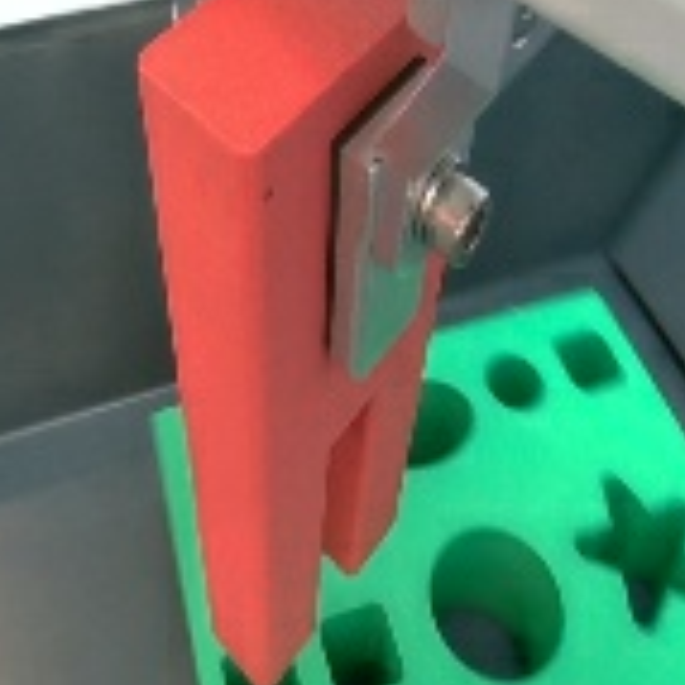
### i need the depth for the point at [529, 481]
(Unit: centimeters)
Approximately 33.0 cm.

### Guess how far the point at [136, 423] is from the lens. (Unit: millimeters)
It's about 392 mm away.

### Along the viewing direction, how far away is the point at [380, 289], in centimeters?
Looks like 13.6 cm.

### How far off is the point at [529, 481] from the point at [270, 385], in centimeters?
roughly 22.3 cm

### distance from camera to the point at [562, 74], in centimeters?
Looks like 42.4 cm.

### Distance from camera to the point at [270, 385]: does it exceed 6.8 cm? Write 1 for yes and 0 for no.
1

